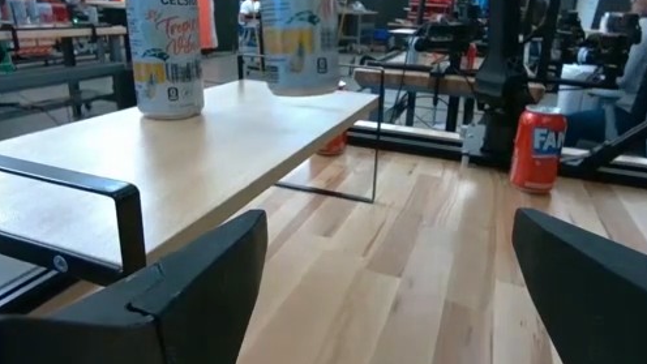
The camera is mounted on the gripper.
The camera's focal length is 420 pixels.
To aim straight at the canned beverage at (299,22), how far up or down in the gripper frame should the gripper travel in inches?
Up: 1.6 inches

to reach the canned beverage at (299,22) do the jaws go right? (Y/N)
N

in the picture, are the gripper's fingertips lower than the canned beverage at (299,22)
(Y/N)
Y

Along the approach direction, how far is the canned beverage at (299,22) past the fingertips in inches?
8.8 inches

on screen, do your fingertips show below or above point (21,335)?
Above

